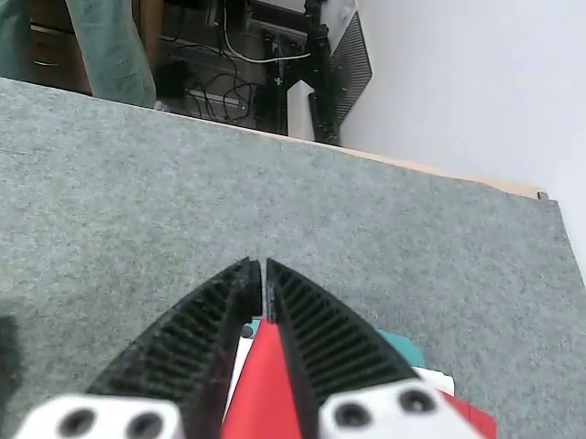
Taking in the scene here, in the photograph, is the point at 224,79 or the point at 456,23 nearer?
the point at 456,23

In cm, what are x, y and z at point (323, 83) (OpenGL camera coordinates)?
(11.0, 40.7, -128.4)

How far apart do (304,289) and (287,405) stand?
177mm

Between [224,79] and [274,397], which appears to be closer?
[274,397]

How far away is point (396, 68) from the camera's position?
2.944ft

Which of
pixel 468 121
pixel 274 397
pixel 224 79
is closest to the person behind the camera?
pixel 274 397

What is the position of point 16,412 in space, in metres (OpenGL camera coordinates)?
(-0.172, -0.125, -0.262)

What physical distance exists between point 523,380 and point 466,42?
54.0cm

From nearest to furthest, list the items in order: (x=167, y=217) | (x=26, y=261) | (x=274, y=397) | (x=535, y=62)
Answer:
(x=274, y=397), (x=26, y=261), (x=167, y=217), (x=535, y=62)

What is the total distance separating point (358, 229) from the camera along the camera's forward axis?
40.7cm

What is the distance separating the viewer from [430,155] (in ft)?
2.427

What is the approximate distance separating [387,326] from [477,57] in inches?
19.74

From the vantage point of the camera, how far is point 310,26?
1499mm

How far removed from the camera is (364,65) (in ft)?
3.460

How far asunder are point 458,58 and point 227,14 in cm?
112.5

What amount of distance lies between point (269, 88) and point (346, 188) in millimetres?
1090

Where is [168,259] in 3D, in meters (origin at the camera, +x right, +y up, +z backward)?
(-0.098, -0.036, -0.338)

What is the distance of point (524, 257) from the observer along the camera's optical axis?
45.0cm

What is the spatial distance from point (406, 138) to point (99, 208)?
64.1cm

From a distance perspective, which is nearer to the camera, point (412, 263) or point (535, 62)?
point (412, 263)

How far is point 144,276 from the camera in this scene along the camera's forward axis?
12.84 inches

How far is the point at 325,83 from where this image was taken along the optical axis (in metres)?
1.284

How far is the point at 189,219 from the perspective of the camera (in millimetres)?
361
